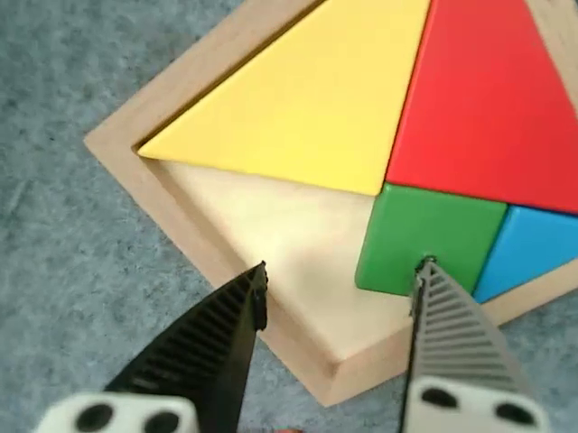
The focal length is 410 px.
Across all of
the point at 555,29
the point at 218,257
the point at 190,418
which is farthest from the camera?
the point at 218,257

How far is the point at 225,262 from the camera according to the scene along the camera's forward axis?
0.415 ft

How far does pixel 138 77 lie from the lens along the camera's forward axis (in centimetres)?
11.5

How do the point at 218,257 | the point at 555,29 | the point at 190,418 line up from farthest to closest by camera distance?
the point at 218,257 → the point at 555,29 → the point at 190,418

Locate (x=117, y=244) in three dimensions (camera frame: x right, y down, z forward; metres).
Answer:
(-0.057, 0.009, 0.136)

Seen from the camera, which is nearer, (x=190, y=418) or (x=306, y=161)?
(x=190, y=418)

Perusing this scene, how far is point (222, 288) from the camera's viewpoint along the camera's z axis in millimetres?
110

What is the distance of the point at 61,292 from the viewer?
0.14m

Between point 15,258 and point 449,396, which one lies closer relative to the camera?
point 449,396

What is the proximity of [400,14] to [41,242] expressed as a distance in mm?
128

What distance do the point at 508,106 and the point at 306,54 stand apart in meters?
0.05

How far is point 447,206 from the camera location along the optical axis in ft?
0.38

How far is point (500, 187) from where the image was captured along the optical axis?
4.41 inches

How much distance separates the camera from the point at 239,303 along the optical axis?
110 millimetres

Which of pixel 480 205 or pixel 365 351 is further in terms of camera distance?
pixel 365 351

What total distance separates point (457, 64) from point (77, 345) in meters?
0.16

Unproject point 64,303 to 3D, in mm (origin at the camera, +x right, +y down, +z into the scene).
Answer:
(-79, 31, 145)

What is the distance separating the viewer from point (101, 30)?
0.364 ft

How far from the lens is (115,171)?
116 millimetres

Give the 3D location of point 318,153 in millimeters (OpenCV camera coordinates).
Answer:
(8, -17, 110)

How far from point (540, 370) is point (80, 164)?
17.1 centimetres

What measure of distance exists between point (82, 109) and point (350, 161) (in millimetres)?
79

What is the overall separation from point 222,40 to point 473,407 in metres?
0.10
